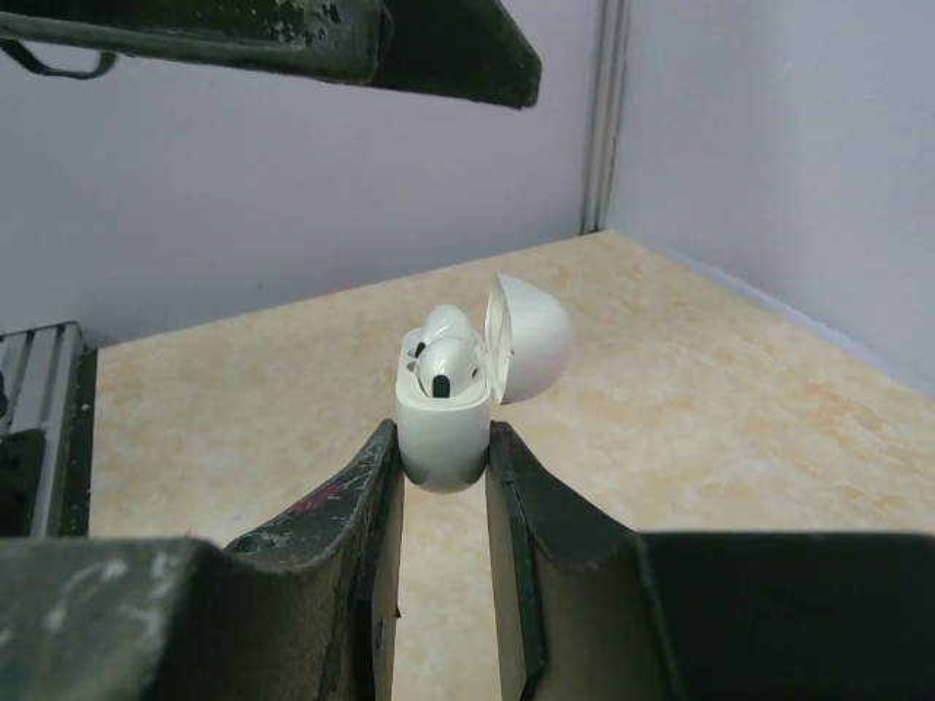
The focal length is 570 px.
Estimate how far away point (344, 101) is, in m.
0.67
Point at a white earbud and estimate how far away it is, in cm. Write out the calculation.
Pixel: (446, 365)
Edges: (419, 377), (477, 357)
Size in the image = sqrt((477 - 419)**2 + (377 - 357)**2) = 61 px
Actual size ~ 1.3 cm
Distance = focal length * actual size / size in the image = 570 * 1.3 / 61 = 12.1 cm
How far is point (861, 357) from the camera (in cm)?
58.3
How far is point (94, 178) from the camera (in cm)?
60.2
